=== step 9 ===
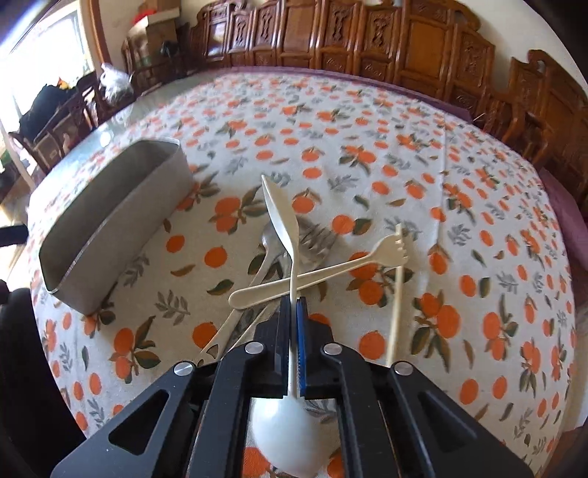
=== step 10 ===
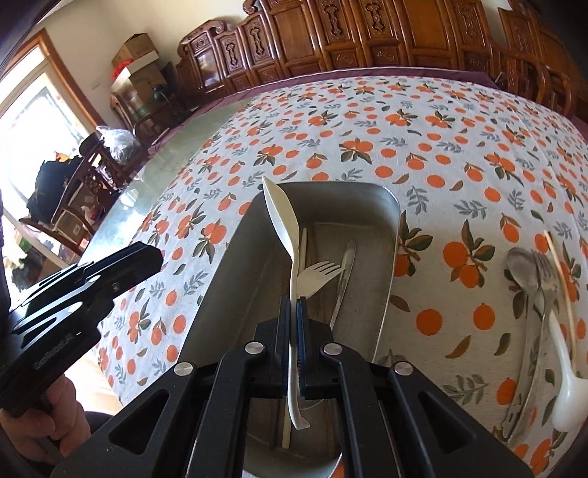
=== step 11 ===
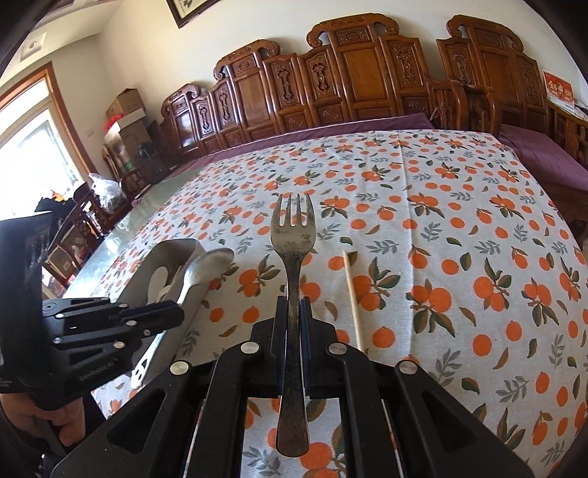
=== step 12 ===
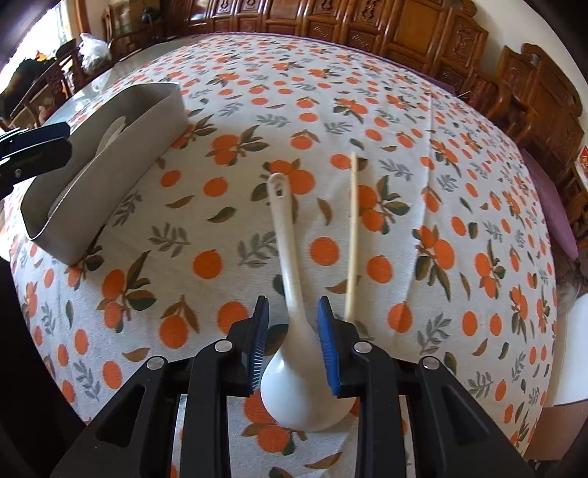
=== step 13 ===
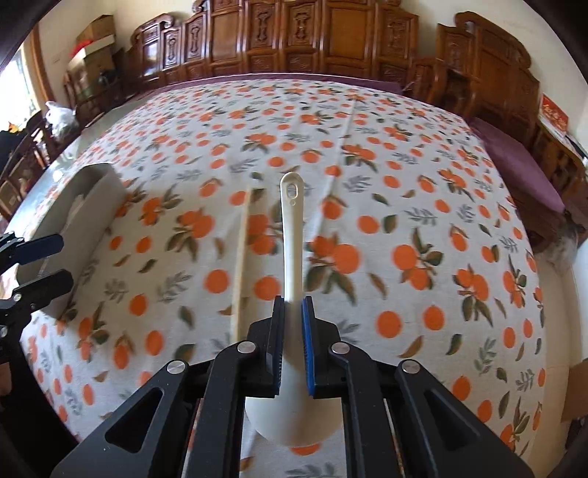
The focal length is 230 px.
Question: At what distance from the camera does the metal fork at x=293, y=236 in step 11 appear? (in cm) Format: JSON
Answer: {"answer_cm": 13.4}

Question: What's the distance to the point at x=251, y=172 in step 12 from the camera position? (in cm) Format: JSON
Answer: {"answer_cm": 18.2}

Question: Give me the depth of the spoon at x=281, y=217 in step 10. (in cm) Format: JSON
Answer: {"answer_cm": 13.9}

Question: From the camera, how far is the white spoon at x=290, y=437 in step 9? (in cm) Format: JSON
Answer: {"answer_cm": 10.6}

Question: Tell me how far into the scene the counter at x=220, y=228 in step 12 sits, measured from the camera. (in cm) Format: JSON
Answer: {"answer_cm": 15.7}

